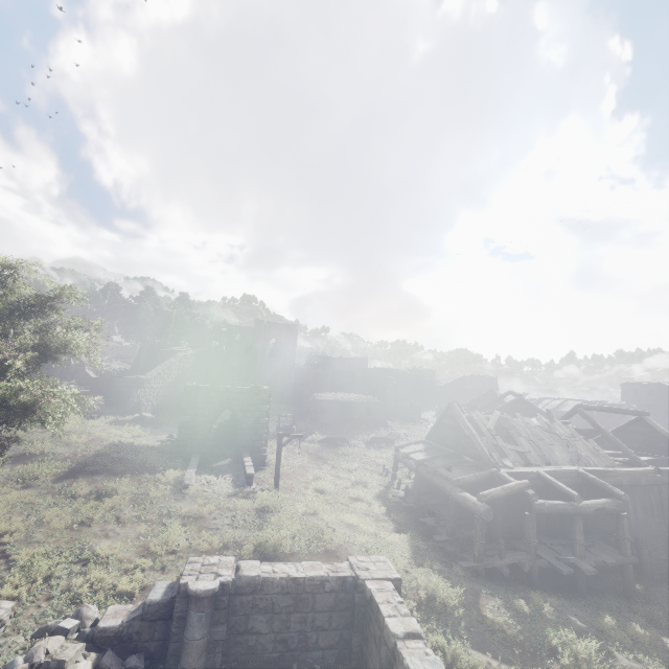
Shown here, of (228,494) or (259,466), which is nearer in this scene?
(228,494)

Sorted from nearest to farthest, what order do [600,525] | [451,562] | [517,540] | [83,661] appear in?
[83,661] < [451,562] < [517,540] < [600,525]

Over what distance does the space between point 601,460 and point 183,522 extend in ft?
72.8

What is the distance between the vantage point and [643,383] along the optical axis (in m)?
48.2

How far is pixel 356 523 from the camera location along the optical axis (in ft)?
54.7

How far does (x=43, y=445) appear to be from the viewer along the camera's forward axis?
19.1 metres

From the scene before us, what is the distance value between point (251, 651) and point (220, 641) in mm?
957

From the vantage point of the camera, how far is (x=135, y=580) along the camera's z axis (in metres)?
10.8

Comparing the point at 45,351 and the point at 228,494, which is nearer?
the point at 45,351

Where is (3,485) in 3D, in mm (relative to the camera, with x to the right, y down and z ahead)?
(-15300, 6985, 15469)

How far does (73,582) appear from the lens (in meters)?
10.2

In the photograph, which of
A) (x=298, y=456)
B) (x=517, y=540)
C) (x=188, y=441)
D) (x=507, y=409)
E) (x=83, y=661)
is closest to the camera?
(x=83, y=661)

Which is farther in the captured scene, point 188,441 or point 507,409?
point 507,409

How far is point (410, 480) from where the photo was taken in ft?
84.6

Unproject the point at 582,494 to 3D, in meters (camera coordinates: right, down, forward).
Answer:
(12.86, 8.31, 17.33)

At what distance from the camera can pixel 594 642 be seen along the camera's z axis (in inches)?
420

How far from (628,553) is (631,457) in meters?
6.69

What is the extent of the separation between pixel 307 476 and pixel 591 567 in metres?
16.0

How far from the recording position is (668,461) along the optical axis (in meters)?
20.9

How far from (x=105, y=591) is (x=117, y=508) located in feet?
16.7

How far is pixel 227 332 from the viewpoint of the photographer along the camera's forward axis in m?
53.6

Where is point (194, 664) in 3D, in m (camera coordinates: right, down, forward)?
(-3.36, 7.93, 8.05)

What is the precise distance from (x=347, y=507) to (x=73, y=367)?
34993 millimetres
